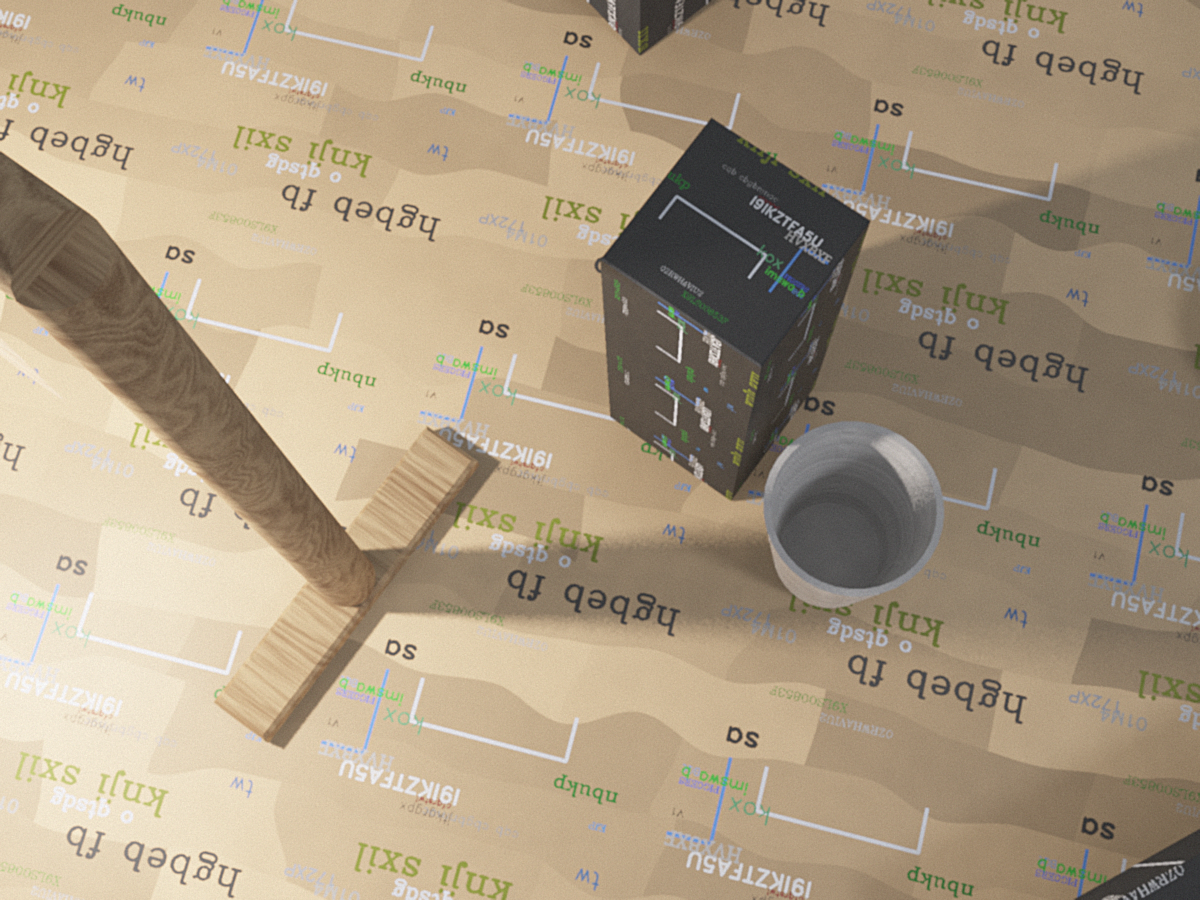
Can you tell how far the cup at column 851, row 513 is from the camera? Reply in plain English.
The cup at column 851, row 513 lies at roughly 0.756 m from the camera.
distance from the cup at column 851, row 513 to the box at column 724, row 305? Reply in plain English.
The estimated distance from the box at column 724, row 305 to the cup at column 851, row 513 is 0.209 m.
I need to know which is nearer the camera, the point at column 617, row 416 or the box at column 724, row 305. Reply in plain English.
Depth-wise, of the point at column 617, row 416 and the box at column 724, row 305, the nearer is the box at column 724, row 305.
What's the straight distance from the point at column 617, row 416 over to the point at column 566, row 363? Reply in plain English.
A straight line from the point at column 617, row 416 to the point at column 566, row 363 would be 0.040 m long.
what depth is the point at column 908, row 571 at
Reply in plain English.
The point at column 908, row 571 sits 0.661 m from the camera.
Figure out whether the point at column 153, row 364 or the point at column 179, row 315 is nearer the camera. Reply in plain English.
In the comparison between the point at column 179, row 315 and the point at column 153, row 364, the closer to the camera is the point at column 153, row 364.
How far into the scene is the point at column 566, row 363, counting from the camera? Reply in plain English.
The depth of the point at column 566, row 363 is 0.784 m.
